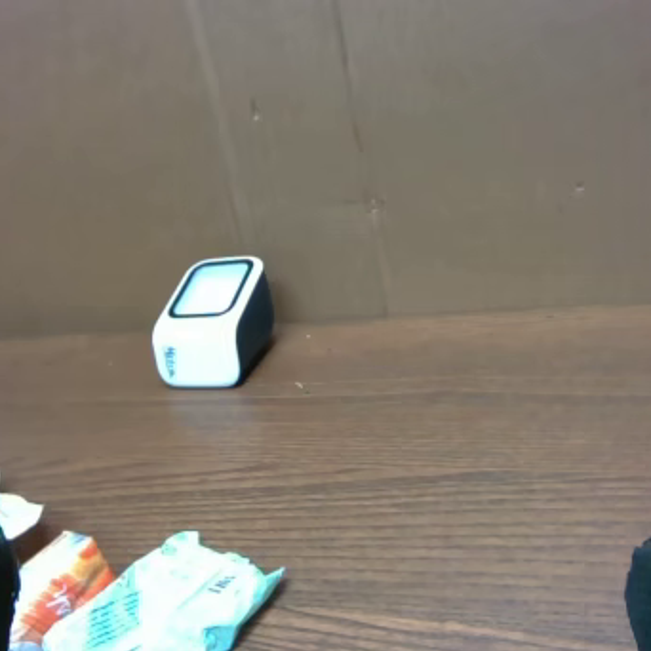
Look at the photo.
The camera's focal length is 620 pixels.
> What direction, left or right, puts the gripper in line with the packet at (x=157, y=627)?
left
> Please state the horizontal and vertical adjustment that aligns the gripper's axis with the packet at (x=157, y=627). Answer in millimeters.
left 89, then down 183
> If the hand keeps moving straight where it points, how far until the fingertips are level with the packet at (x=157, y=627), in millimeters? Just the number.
144
